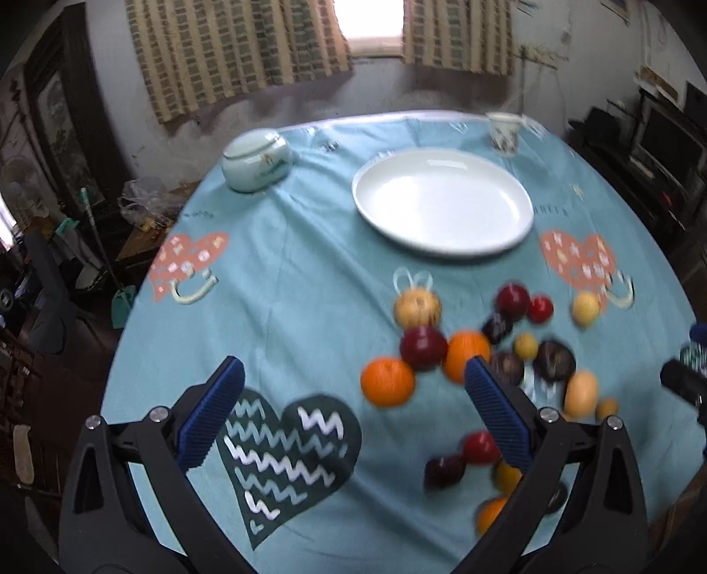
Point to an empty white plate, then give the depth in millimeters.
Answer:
[443,208], 357 millimeters

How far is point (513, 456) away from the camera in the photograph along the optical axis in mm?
61

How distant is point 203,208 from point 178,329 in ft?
0.829

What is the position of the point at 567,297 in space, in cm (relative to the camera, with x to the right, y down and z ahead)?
(25.4, 2.1, 24.8)

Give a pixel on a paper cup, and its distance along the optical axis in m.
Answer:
[504, 128], 0.407 m

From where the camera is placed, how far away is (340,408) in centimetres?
21.5

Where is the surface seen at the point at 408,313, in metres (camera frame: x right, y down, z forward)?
(0.049, 0.030, 0.239)

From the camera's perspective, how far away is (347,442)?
0.641ft

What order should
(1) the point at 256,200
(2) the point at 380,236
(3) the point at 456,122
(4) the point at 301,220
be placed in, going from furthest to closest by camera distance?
1. (3) the point at 456,122
2. (1) the point at 256,200
3. (4) the point at 301,220
4. (2) the point at 380,236

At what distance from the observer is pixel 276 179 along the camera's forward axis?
0.451 meters

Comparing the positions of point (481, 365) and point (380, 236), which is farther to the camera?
point (380, 236)

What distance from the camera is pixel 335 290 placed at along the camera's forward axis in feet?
0.968

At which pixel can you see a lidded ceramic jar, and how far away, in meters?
(256,161), 0.408 meters

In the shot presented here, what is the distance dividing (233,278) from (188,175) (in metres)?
1.216

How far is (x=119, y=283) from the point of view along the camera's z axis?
1.213 m

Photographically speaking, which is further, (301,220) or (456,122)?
(456,122)

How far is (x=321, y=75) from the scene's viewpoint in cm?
77.5

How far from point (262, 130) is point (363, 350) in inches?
17.28

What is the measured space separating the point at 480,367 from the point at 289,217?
34.1cm

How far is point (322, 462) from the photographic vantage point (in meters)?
0.180
